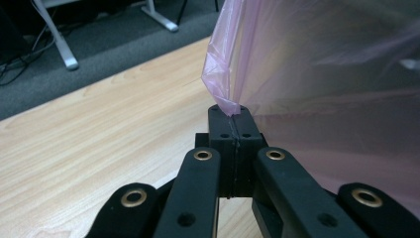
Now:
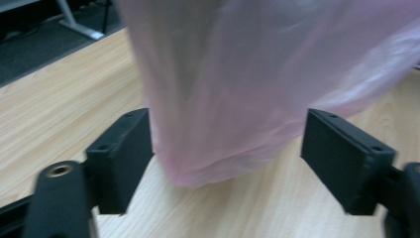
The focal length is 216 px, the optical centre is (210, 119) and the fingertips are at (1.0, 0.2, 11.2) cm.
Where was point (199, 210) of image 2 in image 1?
out of view
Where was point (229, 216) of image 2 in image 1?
out of view
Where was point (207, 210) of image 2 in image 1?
out of view
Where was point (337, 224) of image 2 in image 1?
out of view
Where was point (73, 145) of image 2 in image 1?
[138, 179]
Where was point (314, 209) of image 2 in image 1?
out of view
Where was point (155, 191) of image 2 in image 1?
out of view
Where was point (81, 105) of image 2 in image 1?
[152, 128]
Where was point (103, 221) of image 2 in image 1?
out of view
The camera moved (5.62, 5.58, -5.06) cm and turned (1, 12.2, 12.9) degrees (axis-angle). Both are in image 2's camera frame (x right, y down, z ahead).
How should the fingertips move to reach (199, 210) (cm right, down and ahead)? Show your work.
Match in image 1: out of view, so can't triangulate
Estimated depth ≈ 20.5 cm
Right of the camera = (x − centre x) × depth ÷ focal length = (199 − 210) × 20.5 ÷ 216 = -1.0 cm
Down from the camera = (y − centre y) × depth ÷ focal length = (210 − 119) × 20.5 ÷ 216 = 8.6 cm
From the fingertips = (right, down, depth) − fingertips = (-1.0, 8.6, 20.5) − (1.0, 0.2, 11.2) = (-2.0, 8.4, 9.3) cm
Between the fingers? no
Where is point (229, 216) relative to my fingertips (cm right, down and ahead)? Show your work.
Match in image 1: out of view, so can't triangulate
Estimated depth ≈ 20.2 cm
Right of the camera = (x − centre x) × depth ÷ focal length = (229 − 210) × 20.2 ÷ 216 = 1.8 cm
Down from the camera = (y − centre y) × depth ÷ focal length = (216 − 119) × 20.2 ÷ 216 = 9.1 cm
From the fingertips = (right, down, depth) − fingertips = (1.8, 9.1, 20.2) − (1.0, 0.2, 11.2) = (0.8, 8.9, 9.0) cm
Between the fingers? no
